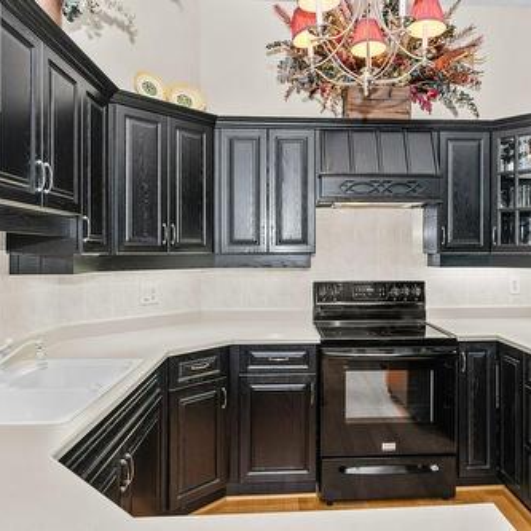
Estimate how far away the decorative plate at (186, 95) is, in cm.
315.4
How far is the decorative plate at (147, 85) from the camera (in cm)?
297.9
